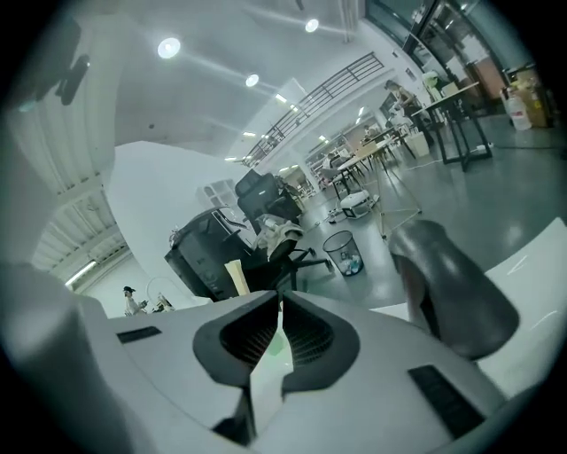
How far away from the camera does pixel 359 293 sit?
76.6 centimetres

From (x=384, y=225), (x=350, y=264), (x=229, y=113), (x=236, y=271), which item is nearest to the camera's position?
(x=236, y=271)

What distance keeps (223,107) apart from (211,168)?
11.707 ft

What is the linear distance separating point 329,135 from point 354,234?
18.236 feet

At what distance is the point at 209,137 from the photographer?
5.478 m

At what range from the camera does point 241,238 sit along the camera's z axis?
1.389 meters

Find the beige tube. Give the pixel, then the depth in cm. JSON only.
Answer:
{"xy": [236, 277], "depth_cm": 24.7}

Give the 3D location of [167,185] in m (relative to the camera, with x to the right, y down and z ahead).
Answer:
(-2.315, -0.800, 2.160)

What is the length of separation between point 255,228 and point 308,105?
20.809 feet

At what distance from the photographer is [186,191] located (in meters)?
2.435

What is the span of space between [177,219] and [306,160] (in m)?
5.415

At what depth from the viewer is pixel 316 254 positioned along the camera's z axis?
5.010 feet

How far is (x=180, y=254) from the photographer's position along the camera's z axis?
58.94 inches

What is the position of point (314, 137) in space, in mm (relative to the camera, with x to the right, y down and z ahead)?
(1364, -3824, 5179)

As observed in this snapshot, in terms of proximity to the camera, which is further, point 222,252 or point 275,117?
point 275,117

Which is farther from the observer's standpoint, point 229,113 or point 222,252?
point 229,113

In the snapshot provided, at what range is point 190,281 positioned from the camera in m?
1.469

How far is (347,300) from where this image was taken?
2.552 feet
